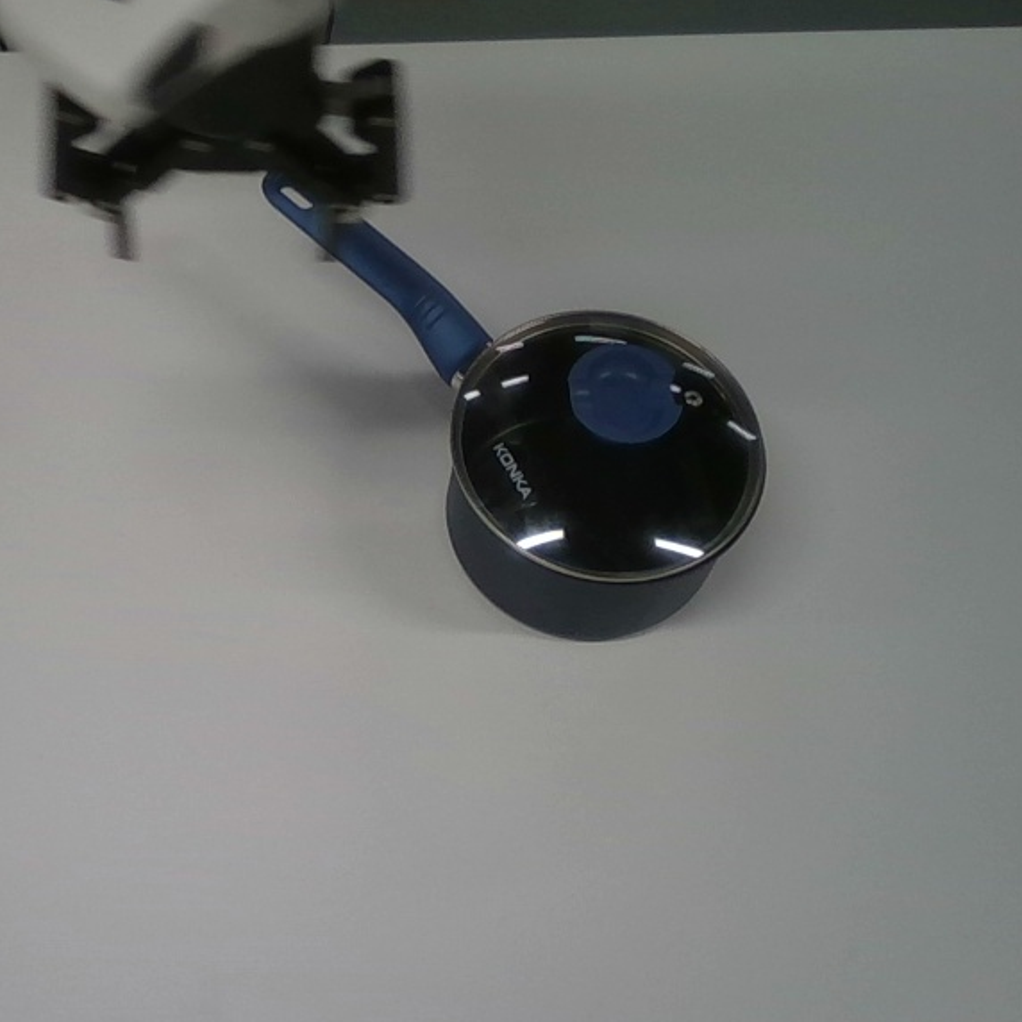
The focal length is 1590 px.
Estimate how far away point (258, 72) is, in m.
0.575
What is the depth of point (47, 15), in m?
0.520
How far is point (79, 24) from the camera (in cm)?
51.8
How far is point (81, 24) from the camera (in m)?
0.518
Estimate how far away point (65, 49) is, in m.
0.518
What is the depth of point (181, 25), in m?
0.521
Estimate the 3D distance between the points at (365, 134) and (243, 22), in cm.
11.5
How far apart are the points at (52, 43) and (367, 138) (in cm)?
16.5
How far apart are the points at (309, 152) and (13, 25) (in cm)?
17.1
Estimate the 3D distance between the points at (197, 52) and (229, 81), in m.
0.041
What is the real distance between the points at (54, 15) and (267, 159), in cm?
14.3
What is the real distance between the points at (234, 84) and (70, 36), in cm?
8.1
